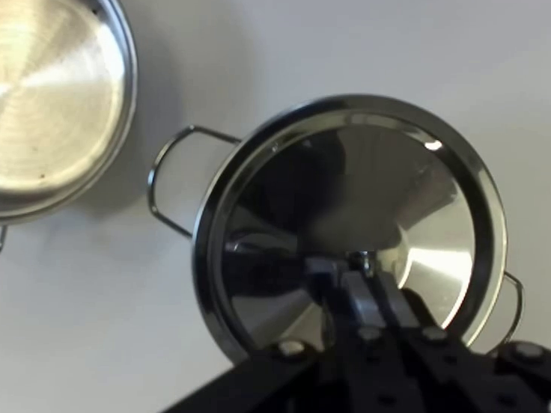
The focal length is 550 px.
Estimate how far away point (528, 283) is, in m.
0.253
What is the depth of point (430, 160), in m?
0.174
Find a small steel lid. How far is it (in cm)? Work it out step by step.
Location: (352, 178)
Endpoints: (195, 235), (502, 212)
Span in the image = √((502 − 195)² + (235 − 212)²) = 308 px
Actual span ≈ 10.0 cm
Distance from the camera = focal length × actual span / span in the image = 550 × 10.0 / 308 = 17.9 cm
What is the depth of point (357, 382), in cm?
10.4
